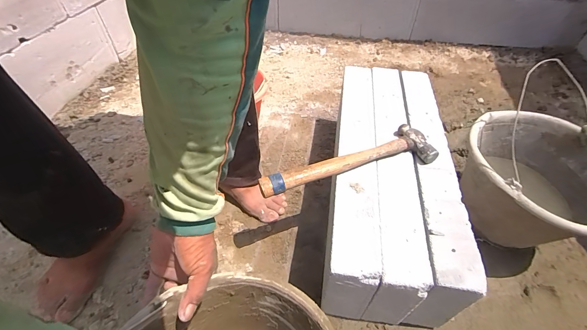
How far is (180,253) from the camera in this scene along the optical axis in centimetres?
36.1

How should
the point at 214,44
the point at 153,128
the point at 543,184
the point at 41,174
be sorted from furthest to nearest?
the point at 543,184
the point at 41,174
the point at 153,128
the point at 214,44

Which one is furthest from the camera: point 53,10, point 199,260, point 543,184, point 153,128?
point 53,10

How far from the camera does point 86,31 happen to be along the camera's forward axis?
93.1 cm

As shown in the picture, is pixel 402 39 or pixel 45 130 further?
pixel 402 39

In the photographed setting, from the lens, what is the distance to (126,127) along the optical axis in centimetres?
87.9

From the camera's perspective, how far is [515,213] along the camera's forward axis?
20.64 inches

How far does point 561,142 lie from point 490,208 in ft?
0.725

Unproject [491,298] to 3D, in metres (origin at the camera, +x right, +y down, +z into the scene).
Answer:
(0.413, 0.277, 0.571)

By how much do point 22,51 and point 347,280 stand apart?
37.66 inches

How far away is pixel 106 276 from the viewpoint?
58.0 centimetres

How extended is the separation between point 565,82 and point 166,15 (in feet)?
4.433

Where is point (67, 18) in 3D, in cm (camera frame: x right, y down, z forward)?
(-65.9, -43.0, 86.7)

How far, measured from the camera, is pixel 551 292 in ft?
1.868

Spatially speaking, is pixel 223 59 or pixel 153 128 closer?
pixel 223 59

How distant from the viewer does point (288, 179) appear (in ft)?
1.598

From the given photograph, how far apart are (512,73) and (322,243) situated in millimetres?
1051

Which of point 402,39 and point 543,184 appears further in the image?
point 402,39

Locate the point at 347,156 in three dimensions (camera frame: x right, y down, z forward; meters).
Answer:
(0.100, -0.015, 0.516)

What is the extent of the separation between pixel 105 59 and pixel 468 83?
1324 mm

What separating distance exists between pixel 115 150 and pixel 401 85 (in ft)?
2.623

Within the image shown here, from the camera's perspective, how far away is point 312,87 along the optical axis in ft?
3.463

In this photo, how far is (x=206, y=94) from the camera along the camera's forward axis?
0.904ft
